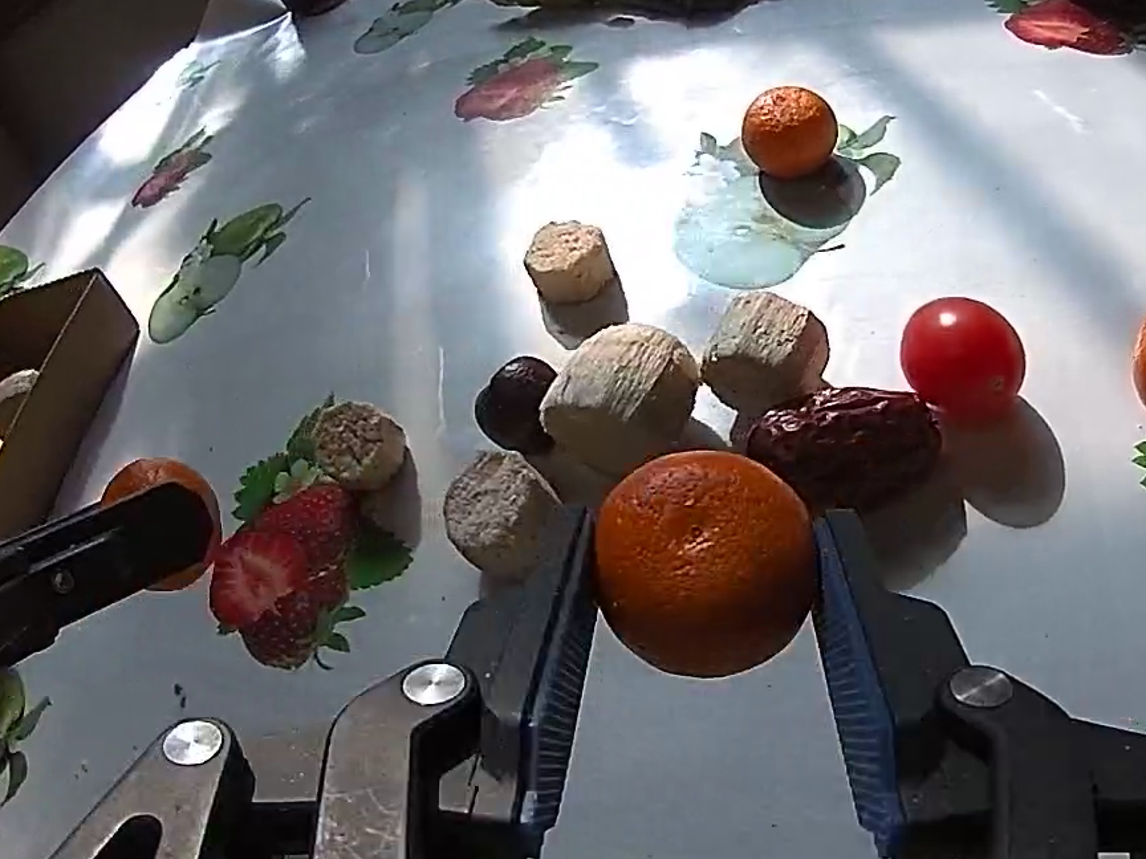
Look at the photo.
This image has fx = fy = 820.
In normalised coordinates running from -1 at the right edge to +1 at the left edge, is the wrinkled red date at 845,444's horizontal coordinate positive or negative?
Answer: Negative.
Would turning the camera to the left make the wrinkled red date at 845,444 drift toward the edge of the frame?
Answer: Yes.
